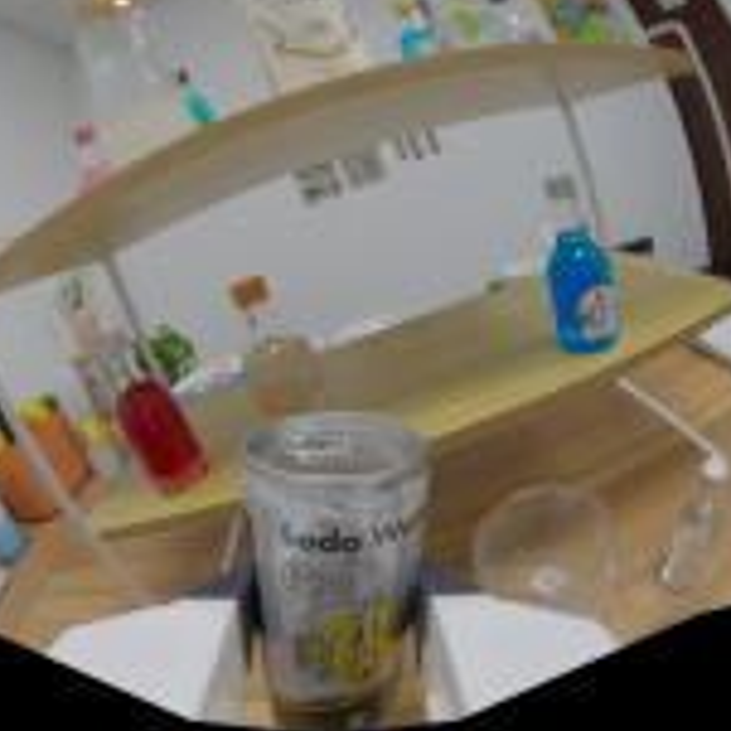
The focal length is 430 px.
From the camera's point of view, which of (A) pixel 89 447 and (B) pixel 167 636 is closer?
(B) pixel 167 636

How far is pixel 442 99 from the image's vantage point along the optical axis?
203 mm

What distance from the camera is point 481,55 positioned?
0.469 feet

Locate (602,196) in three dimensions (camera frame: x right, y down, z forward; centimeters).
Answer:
(136.5, -93.5, 197.3)

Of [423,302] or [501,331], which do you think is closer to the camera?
[501,331]

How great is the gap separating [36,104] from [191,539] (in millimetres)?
1946

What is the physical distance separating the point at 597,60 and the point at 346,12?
0.131m

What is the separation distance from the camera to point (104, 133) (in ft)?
0.509

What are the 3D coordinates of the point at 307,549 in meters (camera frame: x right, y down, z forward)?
(-0.013, 0.044, 0.093)

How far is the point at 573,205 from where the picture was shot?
7.79 inches

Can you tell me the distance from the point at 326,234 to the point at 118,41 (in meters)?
1.836

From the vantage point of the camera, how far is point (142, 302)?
189.8cm

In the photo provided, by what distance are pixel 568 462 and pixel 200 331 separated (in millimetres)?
1946

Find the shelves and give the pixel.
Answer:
(341, 113)

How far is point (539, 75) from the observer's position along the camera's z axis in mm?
176

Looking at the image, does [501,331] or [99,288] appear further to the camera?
[99,288]

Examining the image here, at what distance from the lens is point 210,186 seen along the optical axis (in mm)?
235

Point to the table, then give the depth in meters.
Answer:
(583, 447), 0.375 meters

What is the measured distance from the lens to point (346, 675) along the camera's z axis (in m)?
0.098
